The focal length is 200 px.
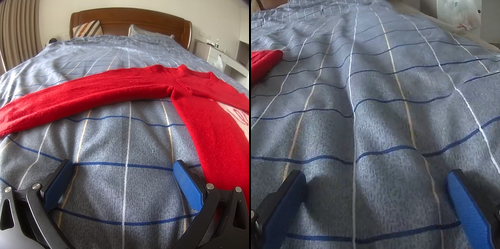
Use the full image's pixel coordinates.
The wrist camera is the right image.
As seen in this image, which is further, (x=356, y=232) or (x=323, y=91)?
(x=323, y=91)

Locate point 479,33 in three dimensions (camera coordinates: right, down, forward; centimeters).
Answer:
(83.5, -72.5, 135.0)

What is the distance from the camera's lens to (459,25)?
1282 millimetres

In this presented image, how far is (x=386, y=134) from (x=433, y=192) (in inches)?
1.90

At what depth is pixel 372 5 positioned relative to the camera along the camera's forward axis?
0.666 meters

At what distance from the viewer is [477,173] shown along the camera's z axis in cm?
9.9

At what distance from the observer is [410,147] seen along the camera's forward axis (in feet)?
0.396

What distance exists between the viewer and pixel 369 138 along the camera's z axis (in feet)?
0.428

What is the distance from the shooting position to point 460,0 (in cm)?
119.4

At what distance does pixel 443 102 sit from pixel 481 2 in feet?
5.240

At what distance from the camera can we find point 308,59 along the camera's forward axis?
27.0cm

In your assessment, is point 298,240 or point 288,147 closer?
point 298,240

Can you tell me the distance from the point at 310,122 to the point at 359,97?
0.045 m

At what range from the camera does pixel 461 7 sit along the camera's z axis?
1204 mm

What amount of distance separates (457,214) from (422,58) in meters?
0.167

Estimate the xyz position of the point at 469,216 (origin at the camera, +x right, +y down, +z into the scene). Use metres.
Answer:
(0.041, 0.040, 0.074)

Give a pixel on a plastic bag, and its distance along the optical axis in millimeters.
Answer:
(461, 4), 1193 millimeters
